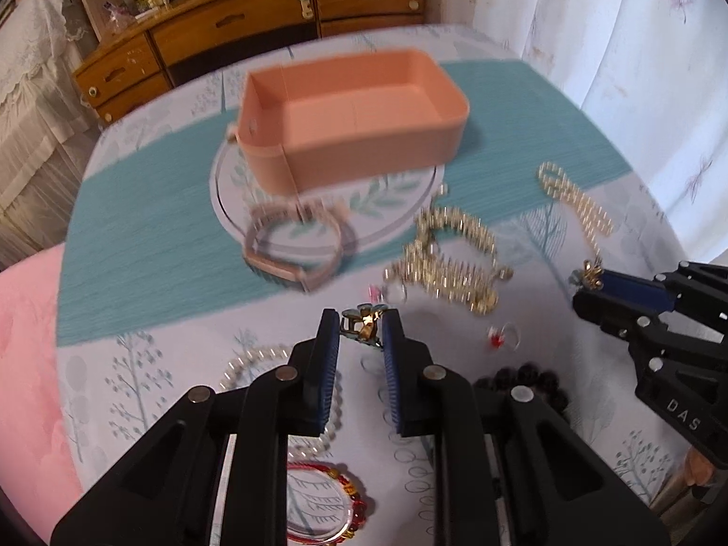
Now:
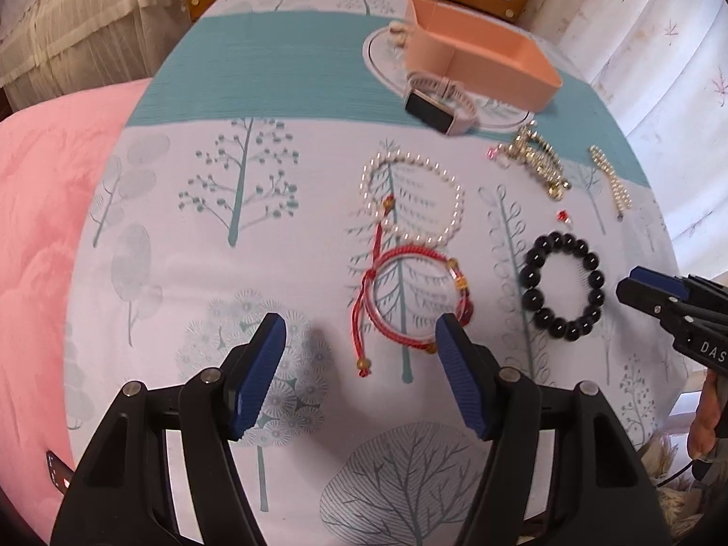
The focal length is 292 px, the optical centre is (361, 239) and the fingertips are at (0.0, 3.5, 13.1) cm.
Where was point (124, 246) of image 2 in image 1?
[99, 465]
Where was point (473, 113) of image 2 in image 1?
[343, 231]
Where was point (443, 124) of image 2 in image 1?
[295, 285]
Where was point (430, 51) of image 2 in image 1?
[264, 169]
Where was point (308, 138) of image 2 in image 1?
[173, 351]
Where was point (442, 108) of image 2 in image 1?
[279, 274]
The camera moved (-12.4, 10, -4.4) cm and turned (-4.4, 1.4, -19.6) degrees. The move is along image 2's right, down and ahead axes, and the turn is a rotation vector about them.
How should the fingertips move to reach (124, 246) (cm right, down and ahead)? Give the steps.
Match in image 1: (99, 465)
Lens distortion: too large to triangulate
Depth by eye: about 16.4 cm
Right of the camera: about -17.8 cm
Down from the camera: about 0.5 cm
From the fingertips = (right, down, depth) - fingertips = (-17.8, 0.5, 16.4) - (0.0, 3.5, 13.1) = (-17.8, -3.0, 3.3) cm
Between the fingers? no
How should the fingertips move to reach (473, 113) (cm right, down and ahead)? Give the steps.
Match in image 1: (343, 231)
Lens distortion: too large to triangulate
Depth by eye: about 24.9 cm
Right of the camera: about 10.9 cm
Down from the camera: about -12.3 cm
From the fingertips = (right, down, depth) - fingertips = (10.9, -12.3, 24.9) - (0.0, 3.5, 13.1) = (10.9, -15.8, 11.8) cm
Between the fingers? no
